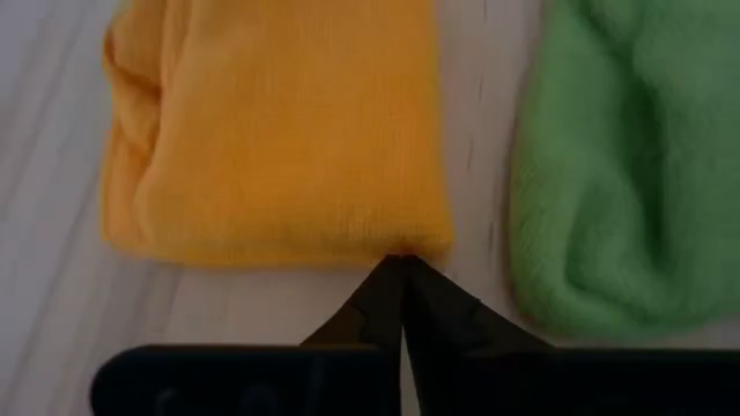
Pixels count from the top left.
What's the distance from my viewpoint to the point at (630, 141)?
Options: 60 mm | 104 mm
104 mm
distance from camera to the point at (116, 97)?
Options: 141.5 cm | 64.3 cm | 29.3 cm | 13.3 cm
13.3 cm
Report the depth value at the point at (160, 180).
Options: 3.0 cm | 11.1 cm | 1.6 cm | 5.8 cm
11.1 cm
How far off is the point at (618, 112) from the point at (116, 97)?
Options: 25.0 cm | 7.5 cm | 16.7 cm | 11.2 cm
16.7 cm
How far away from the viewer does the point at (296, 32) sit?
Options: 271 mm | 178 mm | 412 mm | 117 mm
117 mm
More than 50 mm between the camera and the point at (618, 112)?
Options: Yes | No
Yes
